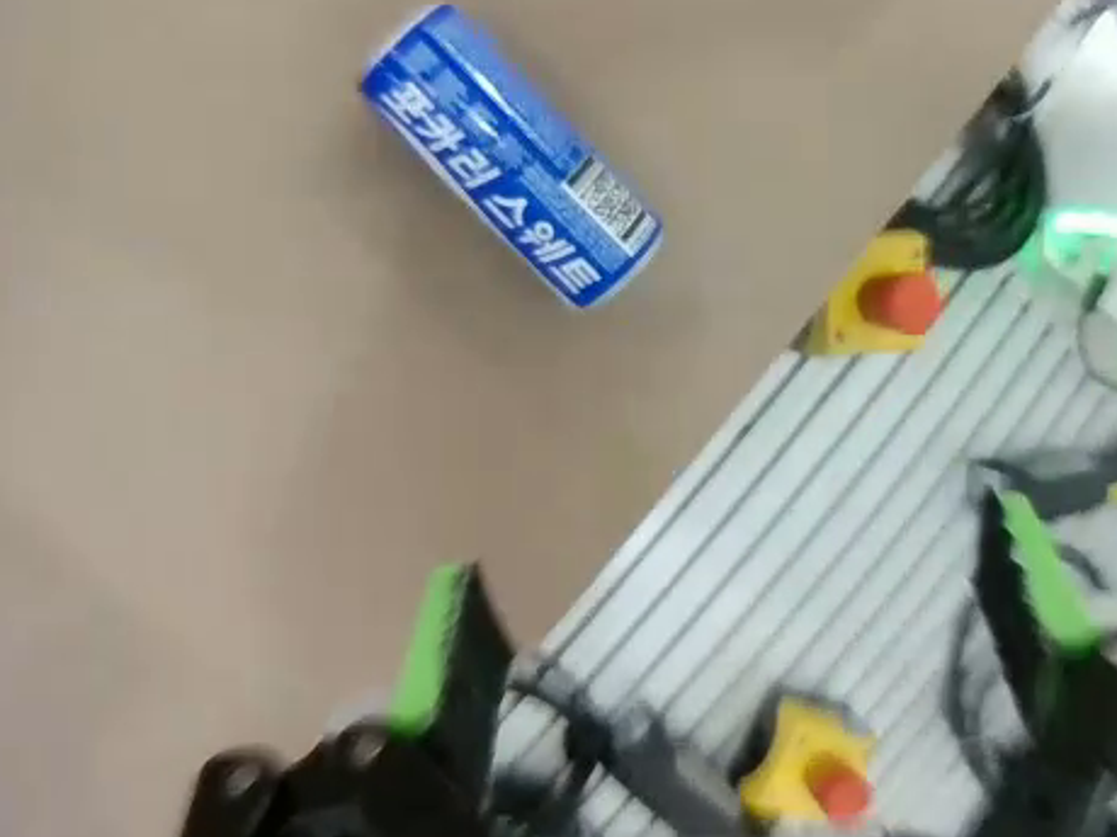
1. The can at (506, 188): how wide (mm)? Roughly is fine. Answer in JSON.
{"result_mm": 50}
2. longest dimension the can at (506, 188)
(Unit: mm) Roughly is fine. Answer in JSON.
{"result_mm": 131}
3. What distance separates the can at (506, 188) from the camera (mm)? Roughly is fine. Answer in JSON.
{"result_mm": 330}
